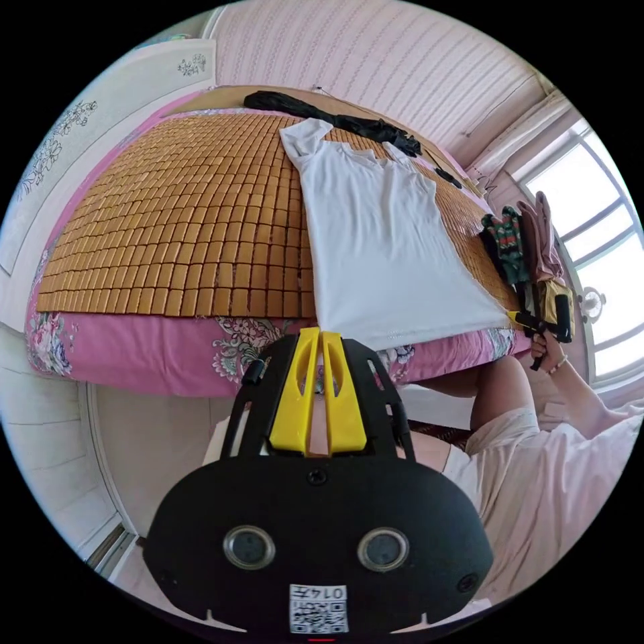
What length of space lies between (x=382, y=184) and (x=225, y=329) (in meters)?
0.624

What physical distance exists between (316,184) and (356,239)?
0.192 m

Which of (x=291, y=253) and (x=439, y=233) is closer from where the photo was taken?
(x=291, y=253)

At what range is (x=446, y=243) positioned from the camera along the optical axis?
0.499 metres

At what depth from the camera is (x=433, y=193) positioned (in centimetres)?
58.7

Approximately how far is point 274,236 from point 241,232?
6.1 cm

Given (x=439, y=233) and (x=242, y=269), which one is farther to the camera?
(x=439, y=233)

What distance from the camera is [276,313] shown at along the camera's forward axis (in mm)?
284

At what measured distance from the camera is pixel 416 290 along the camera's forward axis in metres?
0.385

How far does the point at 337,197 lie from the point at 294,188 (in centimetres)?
10.6

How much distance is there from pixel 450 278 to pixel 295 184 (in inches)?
18.60

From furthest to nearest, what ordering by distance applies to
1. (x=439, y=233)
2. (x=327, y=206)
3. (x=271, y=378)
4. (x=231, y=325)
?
1. (x=439, y=233)
2. (x=327, y=206)
3. (x=231, y=325)
4. (x=271, y=378)

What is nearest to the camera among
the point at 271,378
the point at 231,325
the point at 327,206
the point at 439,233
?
the point at 271,378

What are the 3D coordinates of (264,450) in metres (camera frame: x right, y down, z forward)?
(-0.021, 0.043, 0.057)

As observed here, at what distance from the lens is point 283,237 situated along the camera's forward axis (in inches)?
12.67

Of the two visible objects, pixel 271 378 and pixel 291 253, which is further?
pixel 291 253

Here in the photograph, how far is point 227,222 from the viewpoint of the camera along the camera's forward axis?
0.959 ft

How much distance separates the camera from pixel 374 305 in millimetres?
337

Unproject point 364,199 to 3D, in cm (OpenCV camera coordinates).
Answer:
(10.9, -34.4, 43.1)

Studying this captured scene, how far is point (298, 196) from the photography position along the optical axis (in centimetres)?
36.5

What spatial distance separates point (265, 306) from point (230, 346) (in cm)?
8.0

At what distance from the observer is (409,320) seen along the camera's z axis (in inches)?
13.99

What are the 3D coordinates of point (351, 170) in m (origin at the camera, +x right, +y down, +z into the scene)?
(0.086, -0.488, 0.462)
